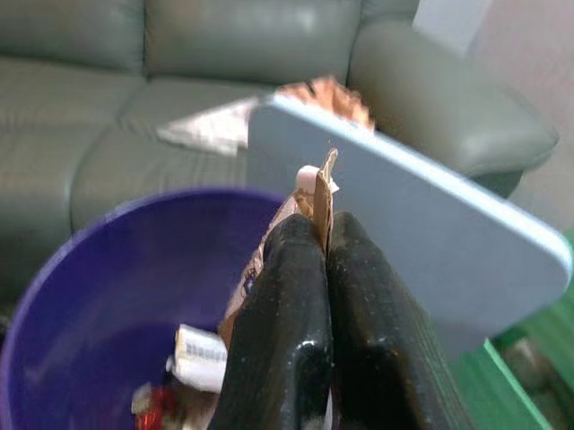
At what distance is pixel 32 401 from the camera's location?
0.244 meters

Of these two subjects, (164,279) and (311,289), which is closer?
(311,289)

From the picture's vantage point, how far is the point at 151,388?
423 mm

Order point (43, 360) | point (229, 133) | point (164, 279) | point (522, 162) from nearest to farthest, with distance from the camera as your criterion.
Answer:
point (43, 360) → point (164, 279) → point (522, 162) → point (229, 133)

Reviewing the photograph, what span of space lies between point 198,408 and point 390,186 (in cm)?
33.0

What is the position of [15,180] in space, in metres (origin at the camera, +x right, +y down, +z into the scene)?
(-0.417, -0.048, 0.557)

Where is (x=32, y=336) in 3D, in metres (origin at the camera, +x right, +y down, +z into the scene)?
(-0.180, 0.089, 0.258)

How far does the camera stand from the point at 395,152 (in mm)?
358

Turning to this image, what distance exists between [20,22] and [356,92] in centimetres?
79.4

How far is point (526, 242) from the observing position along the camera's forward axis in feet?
1.016

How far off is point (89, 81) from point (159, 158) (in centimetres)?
35.3

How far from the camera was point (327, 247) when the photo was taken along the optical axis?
0.263 ft

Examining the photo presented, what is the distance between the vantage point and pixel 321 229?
0.087 meters

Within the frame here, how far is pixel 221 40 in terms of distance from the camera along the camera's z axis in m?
0.850

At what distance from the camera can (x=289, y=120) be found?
1.346ft

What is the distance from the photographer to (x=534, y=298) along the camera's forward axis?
1.069 ft

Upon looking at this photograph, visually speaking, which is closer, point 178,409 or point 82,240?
point 82,240

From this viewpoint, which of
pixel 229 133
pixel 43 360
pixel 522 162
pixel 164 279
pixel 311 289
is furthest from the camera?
pixel 229 133

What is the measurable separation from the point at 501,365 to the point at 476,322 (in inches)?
11.92

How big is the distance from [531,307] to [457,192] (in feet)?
0.415

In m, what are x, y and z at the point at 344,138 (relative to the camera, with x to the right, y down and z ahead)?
(0.061, -0.076, 0.376)

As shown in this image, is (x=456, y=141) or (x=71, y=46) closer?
(x=456, y=141)

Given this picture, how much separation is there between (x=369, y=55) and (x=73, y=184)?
69.5cm
